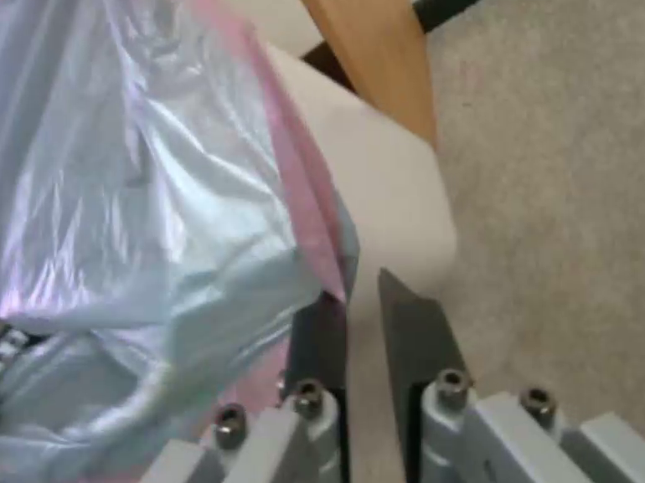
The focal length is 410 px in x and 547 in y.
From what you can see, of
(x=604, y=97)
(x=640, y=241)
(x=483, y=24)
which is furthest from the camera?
(x=483, y=24)

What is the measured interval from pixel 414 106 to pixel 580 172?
218mm

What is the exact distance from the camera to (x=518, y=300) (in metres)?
0.479

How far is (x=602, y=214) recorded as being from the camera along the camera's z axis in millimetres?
457

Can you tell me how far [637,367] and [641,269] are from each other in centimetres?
8.0

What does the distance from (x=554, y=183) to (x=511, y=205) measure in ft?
0.177

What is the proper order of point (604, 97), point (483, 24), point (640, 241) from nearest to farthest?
point (640, 241), point (604, 97), point (483, 24)

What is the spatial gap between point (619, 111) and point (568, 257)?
156mm

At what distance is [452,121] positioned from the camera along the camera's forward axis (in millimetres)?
631

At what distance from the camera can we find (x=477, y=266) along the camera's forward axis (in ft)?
1.724

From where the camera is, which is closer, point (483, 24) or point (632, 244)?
point (632, 244)

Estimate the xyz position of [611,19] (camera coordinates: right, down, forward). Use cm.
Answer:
(38.6, -22.3, 53.7)

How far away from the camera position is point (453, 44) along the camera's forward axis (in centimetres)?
68.6

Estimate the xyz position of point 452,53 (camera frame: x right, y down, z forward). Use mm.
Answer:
(217, -234, 678)

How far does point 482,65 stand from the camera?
63.5 cm

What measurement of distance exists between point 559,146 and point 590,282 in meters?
0.147

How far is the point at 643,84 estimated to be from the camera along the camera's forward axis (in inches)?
18.99

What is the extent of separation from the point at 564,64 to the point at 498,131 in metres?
0.106

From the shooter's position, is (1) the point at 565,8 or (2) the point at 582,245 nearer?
(2) the point at 582,245

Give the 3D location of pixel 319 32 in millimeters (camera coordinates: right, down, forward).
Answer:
(-2, -150, 394)

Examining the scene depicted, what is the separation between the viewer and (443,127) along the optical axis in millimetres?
637

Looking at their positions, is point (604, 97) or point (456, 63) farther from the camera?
point (456, 63)

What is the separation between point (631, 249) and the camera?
426 mm
